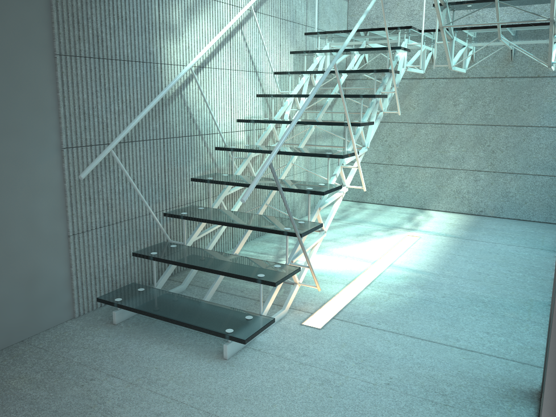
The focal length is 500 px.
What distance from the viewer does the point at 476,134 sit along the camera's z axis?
174 inches

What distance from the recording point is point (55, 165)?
87.7 inches

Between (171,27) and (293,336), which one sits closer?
(293,336)

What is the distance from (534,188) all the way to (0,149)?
400 cm

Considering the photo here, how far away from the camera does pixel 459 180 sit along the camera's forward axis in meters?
4.57

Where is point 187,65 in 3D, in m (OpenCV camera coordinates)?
(-0.52, -0.83, 2.88)

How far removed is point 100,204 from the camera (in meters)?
2.45

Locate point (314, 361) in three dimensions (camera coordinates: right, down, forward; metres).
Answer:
(0.14, 0.61, 2.04)

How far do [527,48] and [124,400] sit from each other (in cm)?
401

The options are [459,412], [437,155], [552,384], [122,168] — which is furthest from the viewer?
[437,155]

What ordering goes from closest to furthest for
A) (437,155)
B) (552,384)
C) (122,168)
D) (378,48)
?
(552,384) < (122,168) < (378,48) < (437,155)

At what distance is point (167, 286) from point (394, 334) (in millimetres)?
1261

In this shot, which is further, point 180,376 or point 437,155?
point 437,155

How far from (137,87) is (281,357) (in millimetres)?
1519

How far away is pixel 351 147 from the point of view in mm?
2954

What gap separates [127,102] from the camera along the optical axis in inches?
99.3

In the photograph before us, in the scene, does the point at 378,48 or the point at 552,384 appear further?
the point at 378,48

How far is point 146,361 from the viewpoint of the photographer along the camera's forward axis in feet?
6.65

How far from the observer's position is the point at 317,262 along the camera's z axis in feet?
10.6

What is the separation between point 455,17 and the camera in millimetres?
4324

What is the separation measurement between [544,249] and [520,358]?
1.74 m

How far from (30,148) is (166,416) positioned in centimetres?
123

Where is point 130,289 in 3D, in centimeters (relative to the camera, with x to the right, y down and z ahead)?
(-72, 40, 247)
